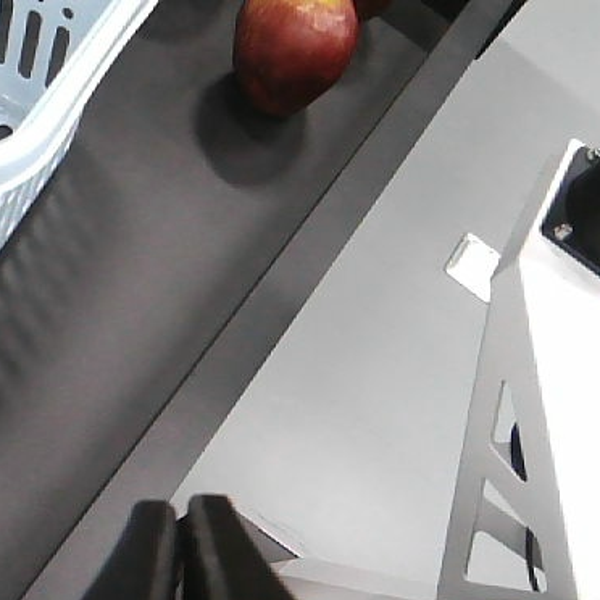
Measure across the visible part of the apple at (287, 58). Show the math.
True size ≈ 7.0 cm
Opposite edges: (234, 58), (349, 58)
Size in the image = 349 − 234 = 115 px
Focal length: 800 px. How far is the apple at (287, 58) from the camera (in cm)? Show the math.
Depth = focal length × true size / size in the image = 800 × 7.0 / 115 = 48.7 cm
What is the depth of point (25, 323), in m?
0.414
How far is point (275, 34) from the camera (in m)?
0.467
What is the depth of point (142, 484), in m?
0.323
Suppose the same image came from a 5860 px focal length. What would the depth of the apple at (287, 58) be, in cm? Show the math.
Depth = focal length × true size / size in the image = 5860 × 7.0 / 115 = 356.7 cm
